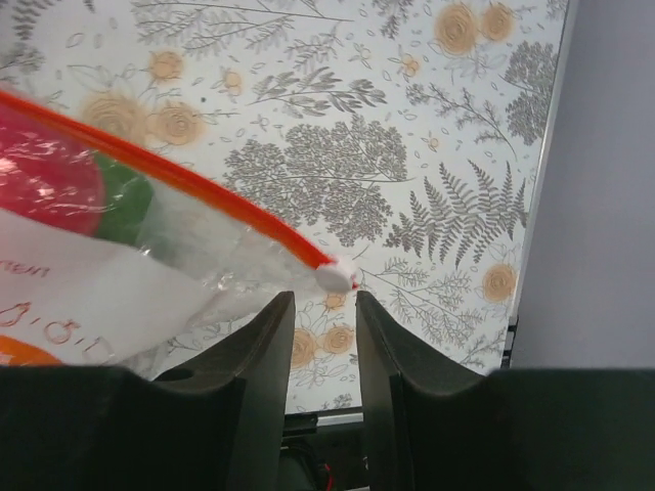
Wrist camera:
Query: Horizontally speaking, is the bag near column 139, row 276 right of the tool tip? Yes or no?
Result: No.
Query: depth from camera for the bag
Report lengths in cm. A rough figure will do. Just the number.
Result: 14
